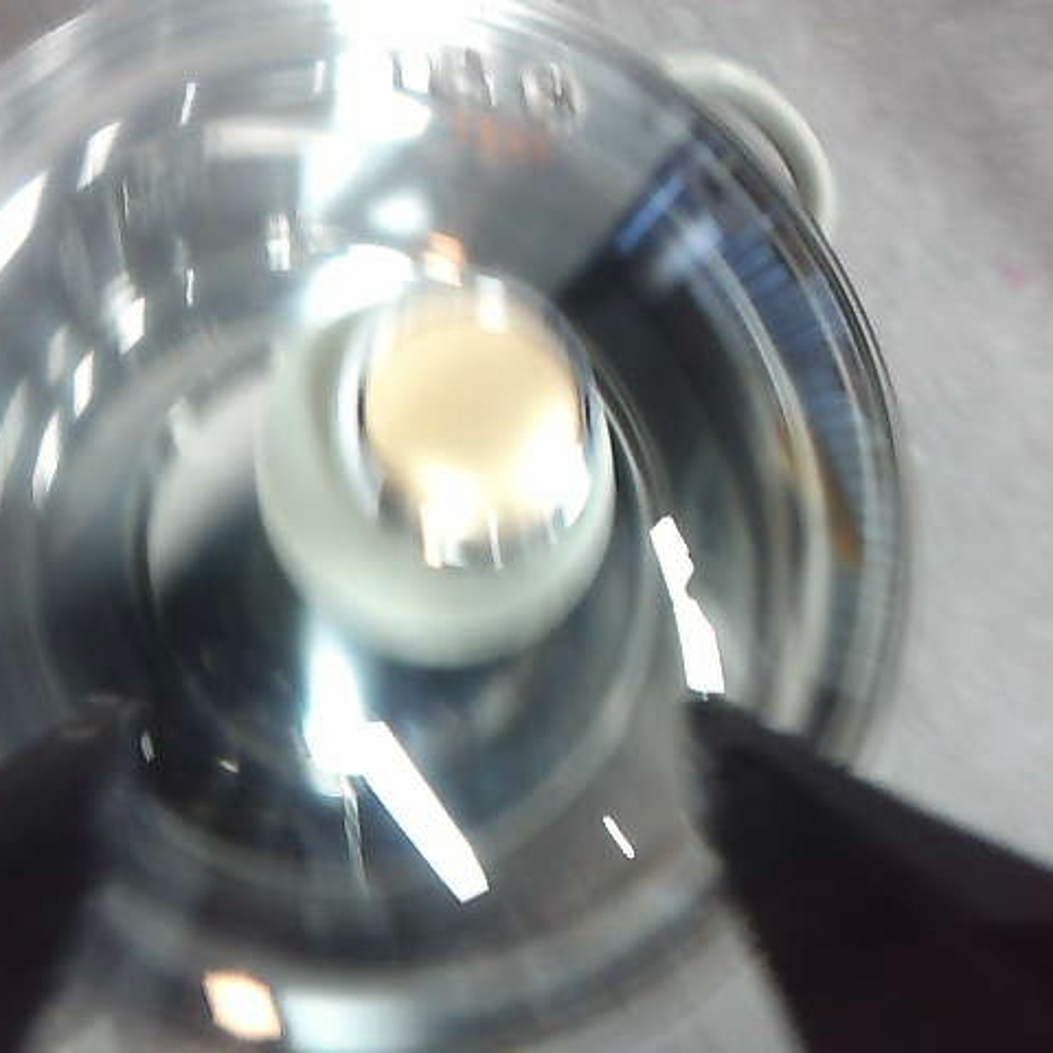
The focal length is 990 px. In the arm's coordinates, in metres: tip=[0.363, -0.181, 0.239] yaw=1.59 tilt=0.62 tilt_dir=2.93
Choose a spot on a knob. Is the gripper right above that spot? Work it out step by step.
Knob: at (439, 470)
Going straight down, the gripper lands at: (307, 771)
Error right in the picture ≈ 0.009 m
Error up in the picture ≈ 0.047 m
Picture right, in the arm's axes = (cos(yaw), sin(yaw)) = (cos(1.59), sin(1.59)) = (-0.019, 1.000)
Picture up, in the arm's axes = (-sin(yaw), cos(yaw)) = (-1.000, -0.019)
Move = error right × picture right + error up × picture up = 0.009 × (-0.019, 1.000) + 0.047 × (-1.000, -0.019) = (-0.047, 0.008) m
New position = tip + move = (0.363, -0.181) + (-0.047, 0.008) = (0.316, -0.173) m
Length of the move = √((-0.047)² + 0.008²) = 0.048 m
Lined up (within 0.02 m)? 0.048 ≥ 0.02, so no
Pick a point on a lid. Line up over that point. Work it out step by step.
Lid: at (40, 439)
Going straight down, the gripper lands at: (307, 771)
Error right in the picture ≈ -0.073 m
Error up in the picture ≈ 0.079 m
Picture right, in the arm's axes = (cos(yaw), sin(yaw)) = (cos(1.59), sin(1.59)) = (-0.019, 1.000)
Picture up, in the arm's axes = (-sin(yaw), cos(yaw)) = (-1.000, -0.019)
Move = error right × picture right + error up × picture up = -0.073 × (-0.019, 1.000) + 0.079 × (-1.000, -0.019) = (-0.078, -0.075) m
New position = tip + move = (0.363, -0.181) + (-0.078, -0.075) = (0.285, -0.256) m
Length of the move = √((-0.078)² + (-0.075)²) = 0.108 m
Already lined up (within 0.02 m)? 0.108 ≥ 0.02, so no
